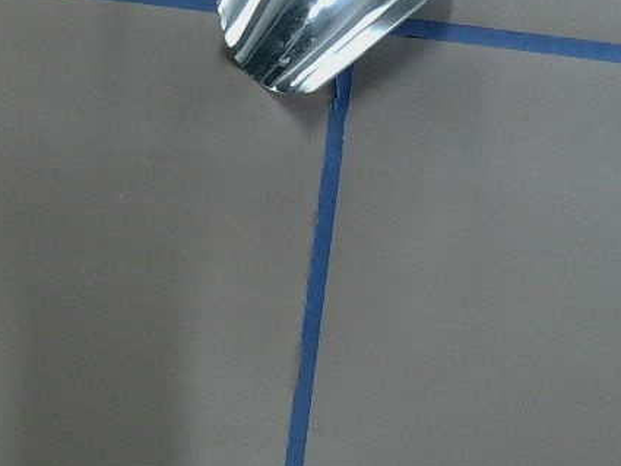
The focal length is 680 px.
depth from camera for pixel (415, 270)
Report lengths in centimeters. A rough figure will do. 37 centimeters
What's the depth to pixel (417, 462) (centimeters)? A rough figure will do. 38 centimeters
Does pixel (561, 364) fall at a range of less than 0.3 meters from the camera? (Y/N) N
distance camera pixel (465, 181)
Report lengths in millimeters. 372 millimeters
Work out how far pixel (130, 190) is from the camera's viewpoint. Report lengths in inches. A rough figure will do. 14 inches
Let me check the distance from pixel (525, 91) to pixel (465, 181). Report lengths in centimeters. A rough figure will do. 6 centimeters
